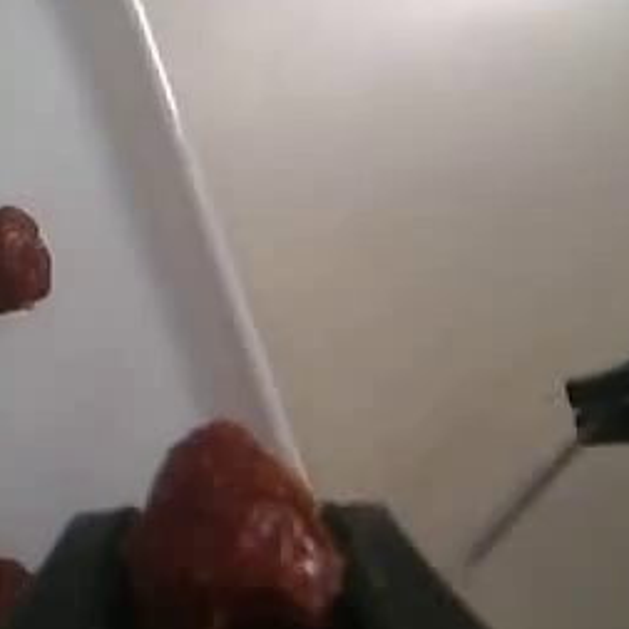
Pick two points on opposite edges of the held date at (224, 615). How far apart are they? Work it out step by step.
True span ≈ 1.7 cm
Opposite edges: (136, 627), (336, 602)
Apparent span = √((336 − 136)² + (627 − 602)²) = 202 px
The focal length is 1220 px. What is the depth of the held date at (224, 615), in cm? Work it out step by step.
Distance from the camera = focal length × true span ÷ apparent span = 1220 × 1.7 ÷ 202 = 10.3 cm
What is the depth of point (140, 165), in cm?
32.2
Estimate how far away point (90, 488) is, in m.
0.308
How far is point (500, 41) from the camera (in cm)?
44.0
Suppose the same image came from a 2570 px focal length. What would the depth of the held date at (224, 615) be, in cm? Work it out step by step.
Distance from the camera = focal length × true span ÷ apparent span = 2570 × 1.7 ÷ 202 = 21.6 cm
